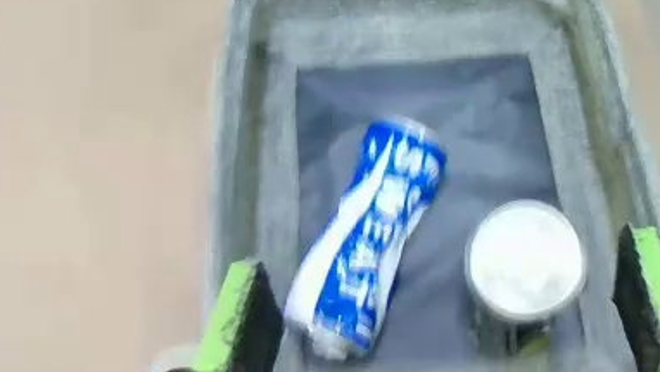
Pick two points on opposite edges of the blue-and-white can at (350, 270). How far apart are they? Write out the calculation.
True size ≈ 13.8 cm
Opposite edges: (316, 355), (412, 119)
Size in pixels = √((412 − 316)² + (355 − 119)²) = 255 px
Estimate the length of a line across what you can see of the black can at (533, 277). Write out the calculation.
True size ≈ 4.9 cm
Opposite edges: (467, 277), (584, 277)
Size in pixels = 584 − 467 = 117 px
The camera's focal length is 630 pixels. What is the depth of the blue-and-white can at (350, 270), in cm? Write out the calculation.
Depth = focal length × true size / size in pixels = 630 × 13.8 / 255 = 34.1 cm
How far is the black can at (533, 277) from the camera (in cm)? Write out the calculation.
Depth = focal length × true size / size in pixels = 630 × 4.9 / 117 = 26.4 cm
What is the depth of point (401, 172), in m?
0.339
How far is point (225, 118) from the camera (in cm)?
32.0
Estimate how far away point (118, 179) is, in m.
0.391
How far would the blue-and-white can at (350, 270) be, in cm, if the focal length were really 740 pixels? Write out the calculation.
Depth = focal length × true size / size in pixels = 740 × 13.8 / 255 = 40.0 cm
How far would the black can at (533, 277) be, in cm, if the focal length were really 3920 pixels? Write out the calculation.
Depth = focal length × true size / size in pixels = 3920 × 4.9 / 117 = 164.2 cm
